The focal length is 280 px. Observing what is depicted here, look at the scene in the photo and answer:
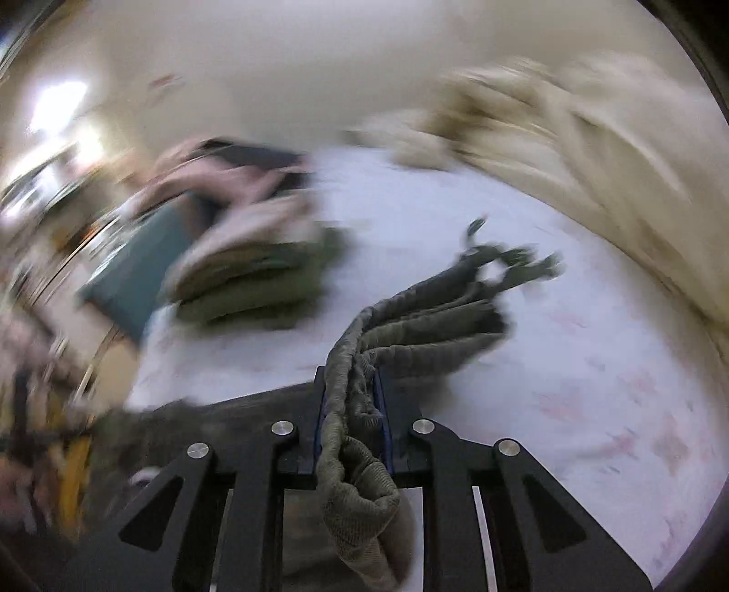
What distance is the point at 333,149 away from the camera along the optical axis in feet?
4.382

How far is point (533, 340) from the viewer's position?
0.869 ft

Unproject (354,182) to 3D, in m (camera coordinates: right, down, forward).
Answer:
(0.002, -0.366, 0.797)

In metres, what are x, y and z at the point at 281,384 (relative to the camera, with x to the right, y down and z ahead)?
(-0.096, 0.107, 0.358)

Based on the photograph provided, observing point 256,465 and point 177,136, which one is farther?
point 177,136

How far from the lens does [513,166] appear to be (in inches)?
19.11

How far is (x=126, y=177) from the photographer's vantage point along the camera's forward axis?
2.058 metres

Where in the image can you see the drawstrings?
(515,259)

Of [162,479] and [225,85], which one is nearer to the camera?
[162,479]

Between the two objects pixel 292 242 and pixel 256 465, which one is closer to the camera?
pixel 256 465

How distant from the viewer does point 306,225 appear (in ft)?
1.383

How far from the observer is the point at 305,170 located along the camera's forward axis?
1020 millimetres

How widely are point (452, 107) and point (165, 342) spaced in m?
0.960

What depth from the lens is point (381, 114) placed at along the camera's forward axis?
1.170 m

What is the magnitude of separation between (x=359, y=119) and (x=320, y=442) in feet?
5.044

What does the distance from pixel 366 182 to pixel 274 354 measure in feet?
1.892

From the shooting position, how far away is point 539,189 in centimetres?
41.9

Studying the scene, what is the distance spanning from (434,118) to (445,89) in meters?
0.102
